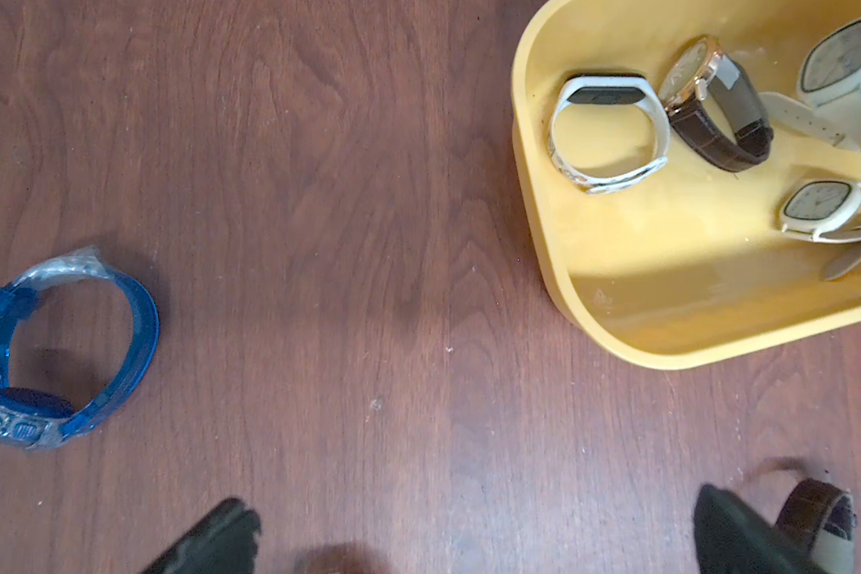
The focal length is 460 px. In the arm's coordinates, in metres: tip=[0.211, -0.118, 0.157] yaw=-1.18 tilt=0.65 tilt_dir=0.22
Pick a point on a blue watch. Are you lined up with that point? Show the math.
Blue watch: pixel (28, 418)
Spot straight below the gripper: (446, 394)
Error right in the image ≈ -0.172 m
Error up in the image ≈ -0.002 m
Image right, in the arm's axes = (cos(yaw), sin(yaw)) = (cos(-1.18), sin(-1.18)) = (0.381, -0.925)
Image up, in the arm's axes = (-sin(yaw), cos(yaw)) = (0.925, 0.381)
Move = error right · image right + error up · image up = -0.172 · (0.381, -0.925) + (-0.002) · (0.925, 0.381) = (-0.067, 0.158) m
Goal = tip + move = (0.211, -0.118) + (-0.067, 0.158) = (0.144, 0.040) m
Length of the move = √((-0.067)² + 0.158²) = 0.172 m
Lined up (within 0.02 m)? 0.172 ≥ 0.02, so no
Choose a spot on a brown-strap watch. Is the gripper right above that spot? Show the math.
Brown-strap watch: pixel (705, 75)
Spot straight below the gripper: (446, 394)
Error right in the image ≈ 0.136 m
Error up in the image ≈ 0.158 m
Image right, in the arm's axes = (cos(yaw), sin(yaw)) = (cos(-1.18), sin(-1.18)) = (0.381, -0.925)
Image up, in the arm's axes = (-sin(yaw), cos(yaw)) = (0.925, 0.381)
Move = error right · image right + error up · image up = 0.136 · (0.381, -0.925) + 0.158 · (0.925, 0.381) = (0.198, -0.066) m
Goal = tip + move = (0.211, -0.118) + (0.198, -0.066) = (0.409, -0.184) m
Length of the move = √(0.198² + (-0.066)²) = 0.209 m
Lined up (within 0.02 m)? 0.209 ≥ 0.02, so no
